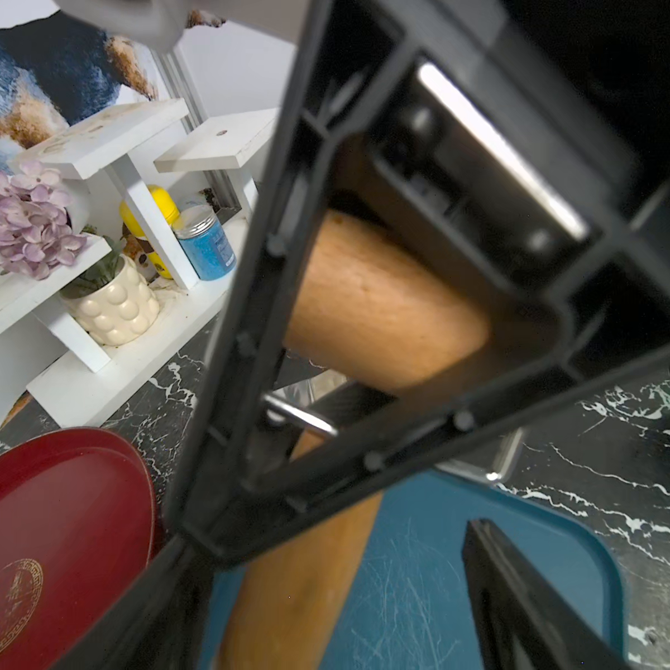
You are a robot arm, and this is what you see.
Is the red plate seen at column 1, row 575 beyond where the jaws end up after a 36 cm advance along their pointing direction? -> no
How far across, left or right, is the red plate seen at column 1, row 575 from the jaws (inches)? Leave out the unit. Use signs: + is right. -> -12.3
